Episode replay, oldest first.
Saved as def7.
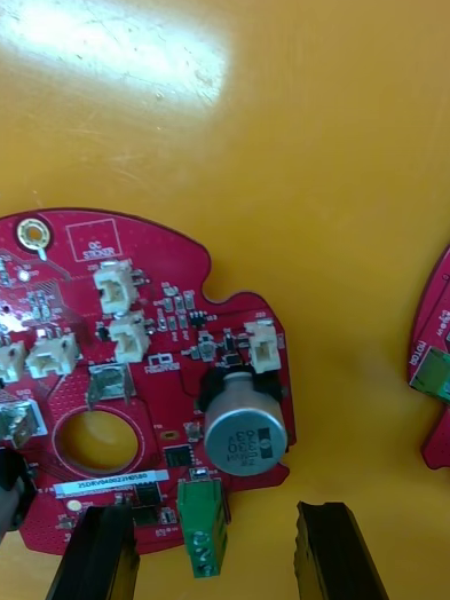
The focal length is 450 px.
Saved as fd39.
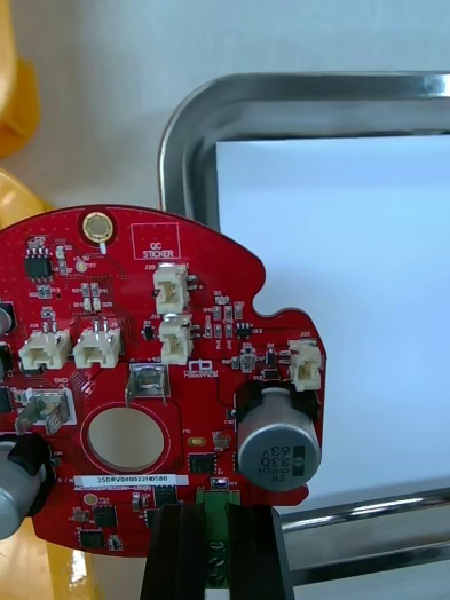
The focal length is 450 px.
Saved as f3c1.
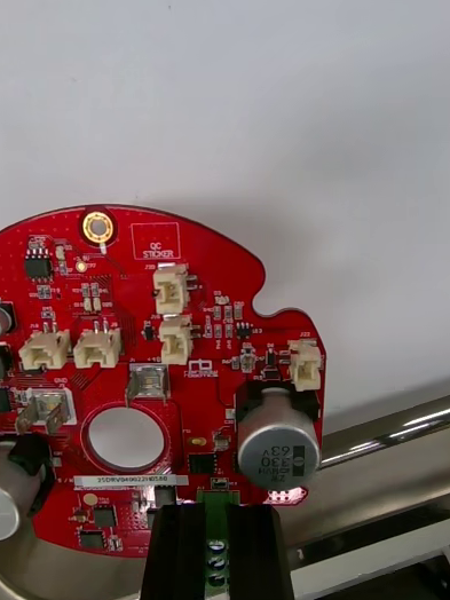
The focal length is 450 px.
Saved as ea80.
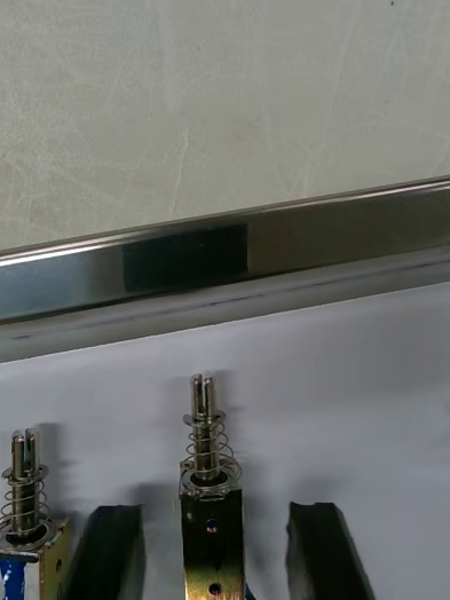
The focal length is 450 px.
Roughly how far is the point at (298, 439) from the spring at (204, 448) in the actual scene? about 25 mm
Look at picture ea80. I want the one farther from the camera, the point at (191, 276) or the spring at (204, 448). the spring at (204, 448)
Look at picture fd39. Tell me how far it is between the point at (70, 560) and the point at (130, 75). about 212 mm
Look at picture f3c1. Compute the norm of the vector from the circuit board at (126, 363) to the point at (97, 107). about 65 mm
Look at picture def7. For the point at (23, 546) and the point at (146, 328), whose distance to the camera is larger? the point at (23, 546)
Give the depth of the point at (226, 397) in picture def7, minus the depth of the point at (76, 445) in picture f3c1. -21 mm
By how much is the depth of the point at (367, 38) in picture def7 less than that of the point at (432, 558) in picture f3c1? 361 mm
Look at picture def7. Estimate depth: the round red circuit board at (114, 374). about 96 mm
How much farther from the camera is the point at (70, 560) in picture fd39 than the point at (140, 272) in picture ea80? 102 mm
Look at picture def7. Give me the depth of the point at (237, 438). about 86 mm
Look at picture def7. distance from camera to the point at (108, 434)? about 110 mm
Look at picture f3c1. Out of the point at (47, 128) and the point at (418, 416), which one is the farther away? the point at (418, 416)
